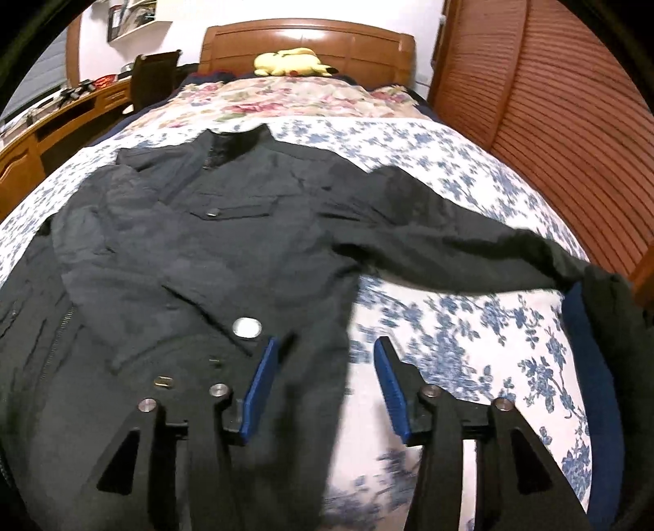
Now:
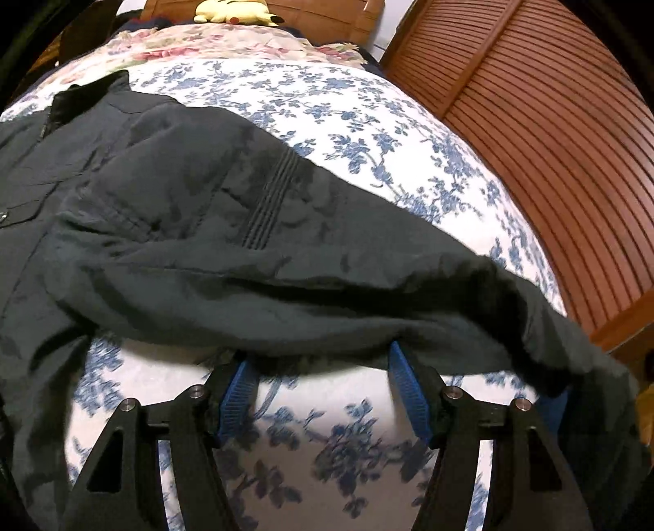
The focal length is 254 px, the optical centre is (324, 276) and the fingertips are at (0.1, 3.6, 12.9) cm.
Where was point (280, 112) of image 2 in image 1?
[402, 164]
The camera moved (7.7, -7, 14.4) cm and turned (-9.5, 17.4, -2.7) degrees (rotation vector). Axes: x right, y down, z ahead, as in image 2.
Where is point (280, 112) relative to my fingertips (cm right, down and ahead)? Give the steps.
In image 1: (402, 164)
Lens distortion: too large to triangulate
Estimated depth ≈ 24.7 cm
Right of the camera ≈ -5.1 cm
Down from the camera ≈ -19.1 cm
Offset = (right, down, depth) - fingertips = (-5.1, -19.1, 24.7) - (0.1, 3.6, 12.9) = (-5.2, -22.7, 11.8) cm
If I closed now, would that point be between the fingertips? no
